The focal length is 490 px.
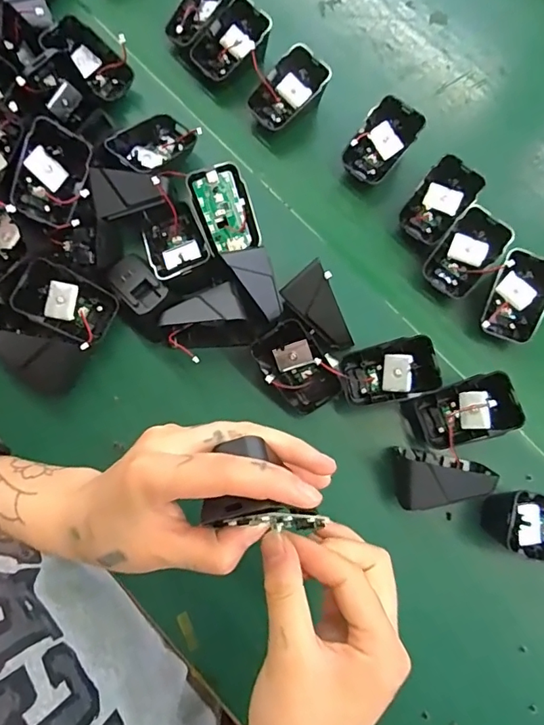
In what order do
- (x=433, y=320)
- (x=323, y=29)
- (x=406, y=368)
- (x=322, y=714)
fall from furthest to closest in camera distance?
(x=323, y=29), (x=433, y=320), (x=406, y=368), (x=322, y=714)

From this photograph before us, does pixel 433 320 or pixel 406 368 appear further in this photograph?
pixel 433 320

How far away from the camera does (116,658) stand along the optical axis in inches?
11.24

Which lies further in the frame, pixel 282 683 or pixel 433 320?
pixel 433 320

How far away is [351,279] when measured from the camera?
1.417 ft

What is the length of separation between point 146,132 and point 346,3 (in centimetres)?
24.6

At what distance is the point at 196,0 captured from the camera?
0.449 m

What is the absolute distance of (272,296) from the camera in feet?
1.206

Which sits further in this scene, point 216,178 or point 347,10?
point 347,10

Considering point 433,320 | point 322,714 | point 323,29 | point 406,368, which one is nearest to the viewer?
point 322,714

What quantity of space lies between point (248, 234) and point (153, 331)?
0.356 feet

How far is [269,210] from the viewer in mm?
435

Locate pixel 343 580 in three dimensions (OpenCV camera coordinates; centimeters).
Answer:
(3.6, 10.9, 24.6)

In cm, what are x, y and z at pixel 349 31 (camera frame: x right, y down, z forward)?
(7.4, -31.9, 47.3)

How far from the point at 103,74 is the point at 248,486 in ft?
1.274

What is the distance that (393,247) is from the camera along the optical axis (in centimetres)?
43.5

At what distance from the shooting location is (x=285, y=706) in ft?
0.736

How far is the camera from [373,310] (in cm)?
42.3

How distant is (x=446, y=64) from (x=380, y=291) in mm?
240

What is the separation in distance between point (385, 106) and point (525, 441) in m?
0.298

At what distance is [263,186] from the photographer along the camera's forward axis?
0.434m

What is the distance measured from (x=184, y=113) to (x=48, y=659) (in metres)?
0.427

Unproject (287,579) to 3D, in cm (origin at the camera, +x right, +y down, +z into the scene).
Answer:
(0.8, 10.8, 24.3)
